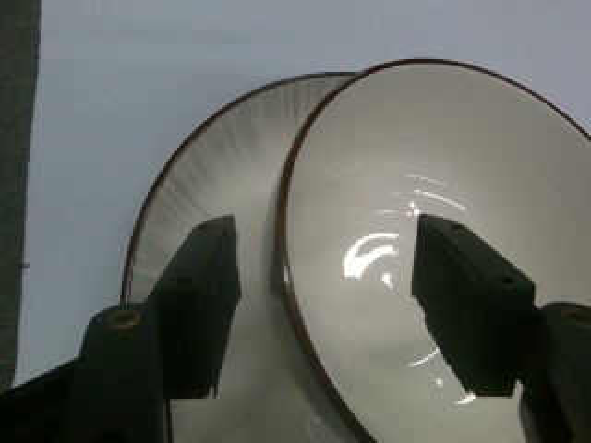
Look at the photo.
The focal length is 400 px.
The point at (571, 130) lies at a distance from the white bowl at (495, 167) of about 0.024m.
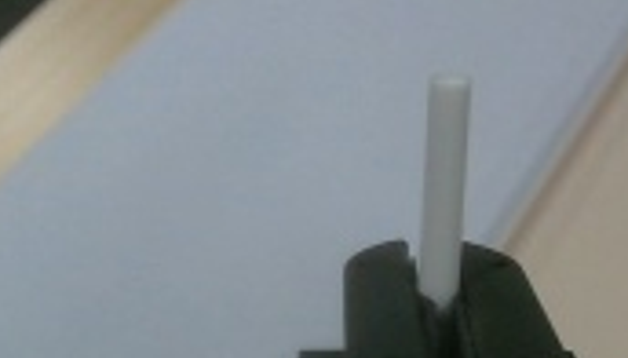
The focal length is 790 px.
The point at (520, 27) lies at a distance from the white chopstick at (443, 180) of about 0.327m.
